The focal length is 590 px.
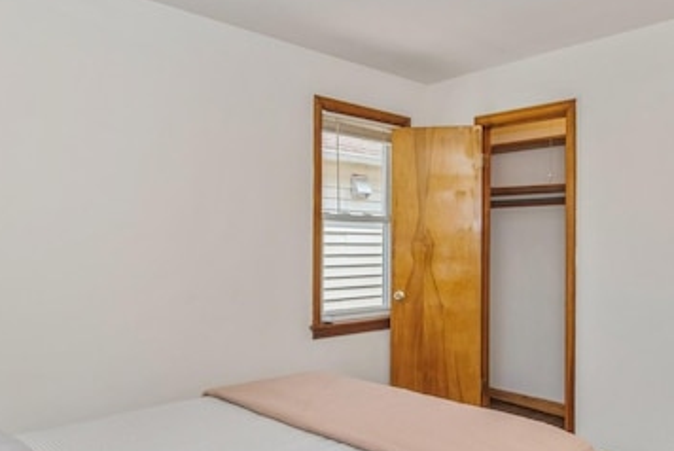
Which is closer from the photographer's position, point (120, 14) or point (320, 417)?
point (320, 417)

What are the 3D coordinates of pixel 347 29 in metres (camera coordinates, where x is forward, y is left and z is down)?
(3.21, -0.07, -1.05)

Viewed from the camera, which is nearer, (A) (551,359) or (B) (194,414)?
(B) (194,414)

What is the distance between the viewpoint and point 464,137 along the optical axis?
374 centimetres

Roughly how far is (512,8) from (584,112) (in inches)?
32.7

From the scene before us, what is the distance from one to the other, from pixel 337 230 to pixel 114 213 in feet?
4.53

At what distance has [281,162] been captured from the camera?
3412 millimetres

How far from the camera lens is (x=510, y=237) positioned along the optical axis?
4.53 metres

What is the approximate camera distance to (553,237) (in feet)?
13.9

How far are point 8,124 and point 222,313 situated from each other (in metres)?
1.26

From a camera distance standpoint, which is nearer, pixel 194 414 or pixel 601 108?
pixel 194 414

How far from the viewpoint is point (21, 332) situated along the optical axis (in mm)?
2577

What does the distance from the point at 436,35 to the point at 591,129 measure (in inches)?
40.8

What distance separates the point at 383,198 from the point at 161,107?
1569 mm

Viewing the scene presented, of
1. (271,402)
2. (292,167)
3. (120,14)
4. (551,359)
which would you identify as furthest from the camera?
(551,359)

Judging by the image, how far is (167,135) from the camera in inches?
118

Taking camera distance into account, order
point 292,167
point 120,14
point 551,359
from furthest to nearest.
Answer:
1. point 551,359
2. point 292,167
3. point 120,14

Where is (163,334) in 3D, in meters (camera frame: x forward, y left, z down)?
(2.95, 0.82, 0.53)

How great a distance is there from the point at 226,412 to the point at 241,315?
87 centimetres

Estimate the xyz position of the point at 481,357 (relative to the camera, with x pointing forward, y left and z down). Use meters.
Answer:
(3.64, -0.94, 0.85)

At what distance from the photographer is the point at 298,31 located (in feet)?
10.8

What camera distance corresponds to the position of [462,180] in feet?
12.3

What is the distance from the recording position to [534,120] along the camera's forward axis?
3.63 meters
